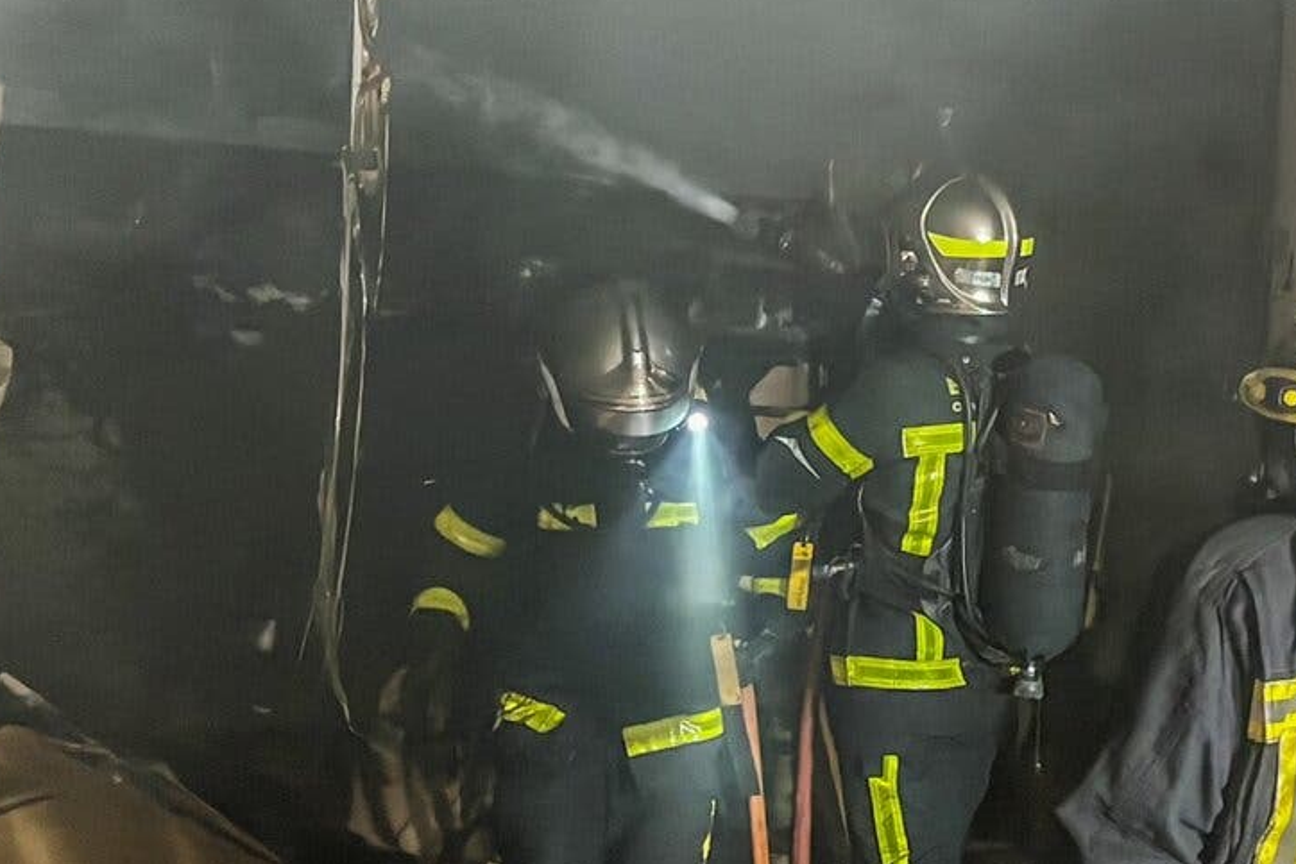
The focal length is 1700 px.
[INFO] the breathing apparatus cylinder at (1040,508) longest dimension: 0.5 metres
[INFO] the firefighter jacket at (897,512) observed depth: 2.9 metres
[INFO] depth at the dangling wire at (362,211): 2.7 metres
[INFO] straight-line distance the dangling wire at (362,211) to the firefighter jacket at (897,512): 1.0 metres
